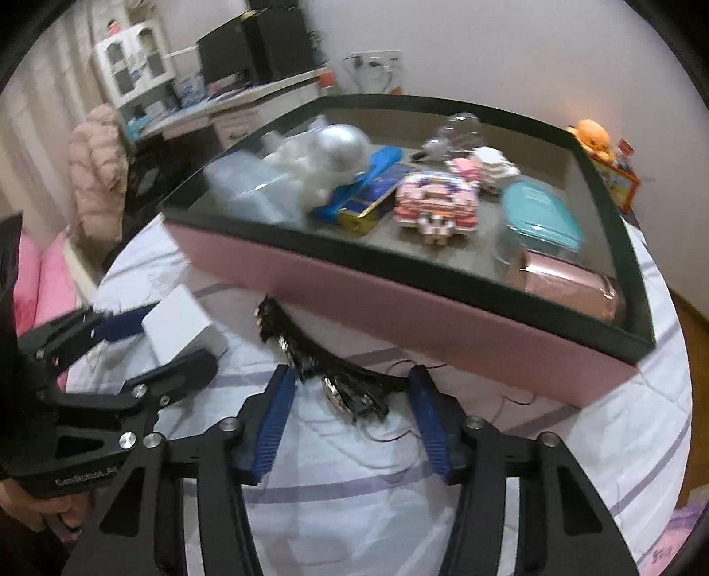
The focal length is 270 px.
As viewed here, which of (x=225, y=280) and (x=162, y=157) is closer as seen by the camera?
(x=225, y=280)

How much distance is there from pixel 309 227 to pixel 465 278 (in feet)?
0.42

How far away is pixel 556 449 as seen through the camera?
0.06 metres

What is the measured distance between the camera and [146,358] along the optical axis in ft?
0.47

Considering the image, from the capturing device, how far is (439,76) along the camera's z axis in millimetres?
804

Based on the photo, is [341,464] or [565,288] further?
[341,464]

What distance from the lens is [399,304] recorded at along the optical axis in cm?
9.9

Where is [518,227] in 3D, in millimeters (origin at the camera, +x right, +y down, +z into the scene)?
(85, -38, 115)

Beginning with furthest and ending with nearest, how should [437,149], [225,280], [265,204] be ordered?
[437,149]
[225,280]
[265,204]

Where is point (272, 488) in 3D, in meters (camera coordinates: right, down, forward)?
(-0.033, 0.080, 0.096)

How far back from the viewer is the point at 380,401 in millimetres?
111

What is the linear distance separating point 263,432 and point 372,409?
50 mm

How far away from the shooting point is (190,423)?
11.7cm

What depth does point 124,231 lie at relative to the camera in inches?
50.40

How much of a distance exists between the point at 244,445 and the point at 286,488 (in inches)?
1.78

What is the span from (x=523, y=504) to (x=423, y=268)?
0.08 metres

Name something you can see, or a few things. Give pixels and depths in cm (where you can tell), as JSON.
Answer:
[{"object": "black beaded hair band", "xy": [337, 377]}, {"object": "silver-domed toy", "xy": [341, 146], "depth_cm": 15.6}, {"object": "rose-coloured tin", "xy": [567, 284], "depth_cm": 8.0}, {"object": "teal lidded container", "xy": [541, 217], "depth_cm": 11.5}]

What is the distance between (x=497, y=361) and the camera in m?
0.10
